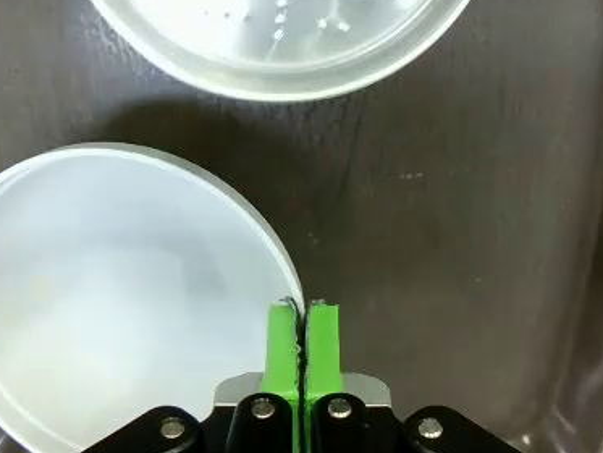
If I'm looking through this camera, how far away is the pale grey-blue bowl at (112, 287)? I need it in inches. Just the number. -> 7.1
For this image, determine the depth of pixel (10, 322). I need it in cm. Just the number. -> 17.4
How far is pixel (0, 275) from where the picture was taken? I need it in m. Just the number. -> 0.167
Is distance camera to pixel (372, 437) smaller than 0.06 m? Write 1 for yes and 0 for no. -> 0
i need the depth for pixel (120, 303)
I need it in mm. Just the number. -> 182
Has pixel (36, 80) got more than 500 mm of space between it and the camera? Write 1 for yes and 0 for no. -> 0
